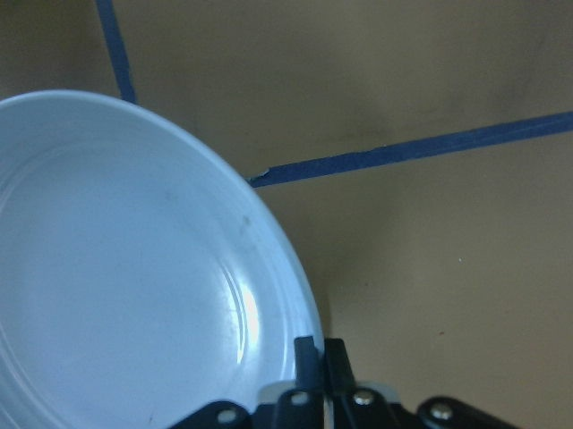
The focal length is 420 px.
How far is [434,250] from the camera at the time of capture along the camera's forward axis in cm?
23.3

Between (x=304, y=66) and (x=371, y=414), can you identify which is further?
(x=304, y=66)

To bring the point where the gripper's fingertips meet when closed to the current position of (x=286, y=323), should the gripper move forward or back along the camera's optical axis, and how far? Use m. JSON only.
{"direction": "forward", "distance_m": 0.038}

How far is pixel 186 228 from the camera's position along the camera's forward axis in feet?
0.656

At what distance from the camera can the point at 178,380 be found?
21.9 centimetres

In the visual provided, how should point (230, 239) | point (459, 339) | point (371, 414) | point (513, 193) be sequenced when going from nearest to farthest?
point (371, 414) < point (230, 239) < point (513, 193) < point (459, 339)

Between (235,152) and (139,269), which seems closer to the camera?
(139,269)

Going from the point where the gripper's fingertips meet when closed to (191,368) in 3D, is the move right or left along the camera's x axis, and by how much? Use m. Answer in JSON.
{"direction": "left", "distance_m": 0.063}

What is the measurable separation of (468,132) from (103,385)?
237 mm

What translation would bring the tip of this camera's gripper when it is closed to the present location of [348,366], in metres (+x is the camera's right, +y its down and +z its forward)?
(0.008, -0.008, -0.026)

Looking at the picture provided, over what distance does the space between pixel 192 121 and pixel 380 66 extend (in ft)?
0.350

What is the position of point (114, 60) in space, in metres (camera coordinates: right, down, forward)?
(-0.098, -0.087, 0.233)

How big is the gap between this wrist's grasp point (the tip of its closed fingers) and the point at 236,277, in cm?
6.3

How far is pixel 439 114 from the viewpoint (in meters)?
0.216

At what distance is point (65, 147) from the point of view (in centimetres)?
18.5

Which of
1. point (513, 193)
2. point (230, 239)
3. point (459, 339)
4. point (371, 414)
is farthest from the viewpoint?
point (459, 339)

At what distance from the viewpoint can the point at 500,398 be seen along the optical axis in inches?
9.75

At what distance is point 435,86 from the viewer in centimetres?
21.3

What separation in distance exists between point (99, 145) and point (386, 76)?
0.471 ft

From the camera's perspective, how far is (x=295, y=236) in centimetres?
24.2

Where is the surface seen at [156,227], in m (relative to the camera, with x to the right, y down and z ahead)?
(-0.065, 0.006, 0.204)

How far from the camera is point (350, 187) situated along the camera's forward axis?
23.1 centimetres

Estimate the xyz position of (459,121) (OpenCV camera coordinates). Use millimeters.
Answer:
(88, -48, 215)

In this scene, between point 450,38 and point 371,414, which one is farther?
point 450,38

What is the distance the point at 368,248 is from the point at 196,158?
0.113 m

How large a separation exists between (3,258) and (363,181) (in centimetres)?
19.1

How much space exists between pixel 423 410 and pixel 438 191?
141 millimetres
